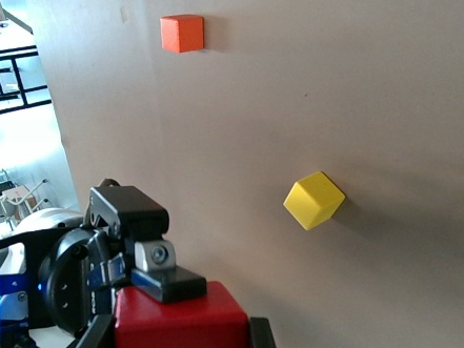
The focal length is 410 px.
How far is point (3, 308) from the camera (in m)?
0.299
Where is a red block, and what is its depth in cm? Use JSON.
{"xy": [182, 32], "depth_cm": 62.7}
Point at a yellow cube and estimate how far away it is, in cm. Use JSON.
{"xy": [313, 200], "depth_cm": 50.9}
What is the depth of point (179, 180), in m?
0.875
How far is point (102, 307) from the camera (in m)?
0.237
